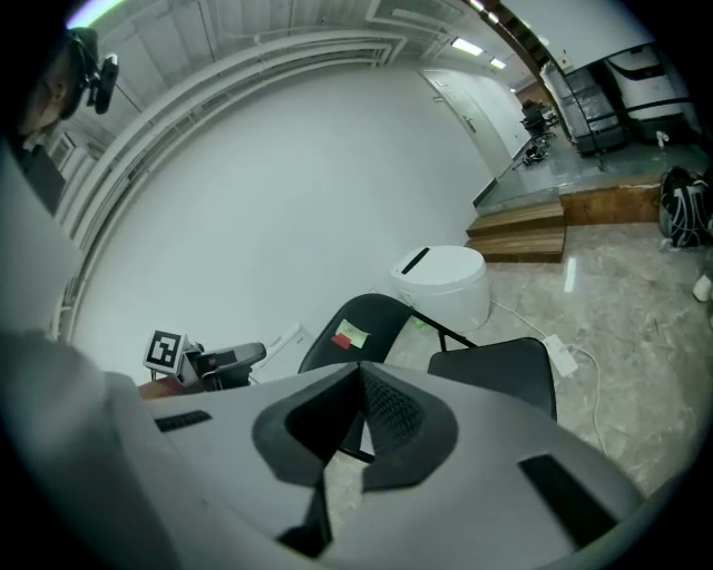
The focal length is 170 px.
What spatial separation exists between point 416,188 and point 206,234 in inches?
75.02

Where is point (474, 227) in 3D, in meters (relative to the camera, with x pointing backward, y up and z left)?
(-1.685, 0.617, -1.362)

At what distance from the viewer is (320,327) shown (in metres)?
1.335

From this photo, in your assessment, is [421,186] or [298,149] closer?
[298,149]

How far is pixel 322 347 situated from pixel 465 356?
494mm

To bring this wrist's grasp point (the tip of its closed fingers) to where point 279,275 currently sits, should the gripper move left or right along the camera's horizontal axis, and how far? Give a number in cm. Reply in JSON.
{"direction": "left", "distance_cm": 58.5}

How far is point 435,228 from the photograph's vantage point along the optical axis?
1.606 metres

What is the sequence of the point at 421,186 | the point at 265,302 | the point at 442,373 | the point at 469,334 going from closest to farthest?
1. the point at 442,373
2. the point at 469,334
3. the point at 265,302
4. the point at 421,186

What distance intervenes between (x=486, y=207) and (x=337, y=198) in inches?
69.70

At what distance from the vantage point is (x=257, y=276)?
1.171 metres

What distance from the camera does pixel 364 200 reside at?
1375 millimetres

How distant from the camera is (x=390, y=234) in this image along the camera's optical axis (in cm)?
146.2

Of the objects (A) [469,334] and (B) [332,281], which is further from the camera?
(B) [332,281]

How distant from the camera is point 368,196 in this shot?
1.381m

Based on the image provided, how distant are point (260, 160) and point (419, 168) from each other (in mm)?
1520

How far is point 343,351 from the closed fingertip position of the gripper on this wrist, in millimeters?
337

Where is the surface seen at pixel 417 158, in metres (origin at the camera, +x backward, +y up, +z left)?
(-1.507, 1.297, -0.641)

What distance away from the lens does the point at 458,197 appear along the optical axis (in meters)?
1.694

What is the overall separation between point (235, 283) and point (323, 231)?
79.6 centimetres

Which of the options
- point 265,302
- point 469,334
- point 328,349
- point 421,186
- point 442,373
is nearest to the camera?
point 328,349

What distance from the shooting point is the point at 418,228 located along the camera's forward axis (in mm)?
1545

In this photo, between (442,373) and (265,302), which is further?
(265,302)

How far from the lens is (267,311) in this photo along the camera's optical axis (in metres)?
1.207

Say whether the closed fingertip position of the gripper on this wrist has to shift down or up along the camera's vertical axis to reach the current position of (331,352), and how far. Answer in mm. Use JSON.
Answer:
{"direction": "down", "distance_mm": 128}

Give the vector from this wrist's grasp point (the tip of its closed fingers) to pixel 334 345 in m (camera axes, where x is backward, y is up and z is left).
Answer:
(-0.310, -0.115, 0.050)

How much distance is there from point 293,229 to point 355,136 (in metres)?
1.087

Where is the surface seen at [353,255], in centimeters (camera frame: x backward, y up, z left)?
(-137.6, 20.8, 2.5)
